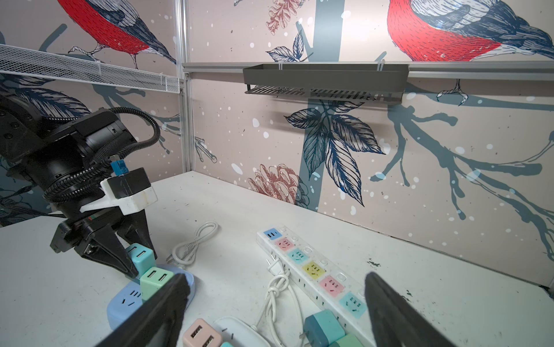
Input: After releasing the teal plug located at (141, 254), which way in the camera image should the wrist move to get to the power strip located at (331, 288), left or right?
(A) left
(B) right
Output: (B) right
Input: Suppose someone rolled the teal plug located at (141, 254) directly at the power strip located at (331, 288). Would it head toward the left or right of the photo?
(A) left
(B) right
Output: (B) right
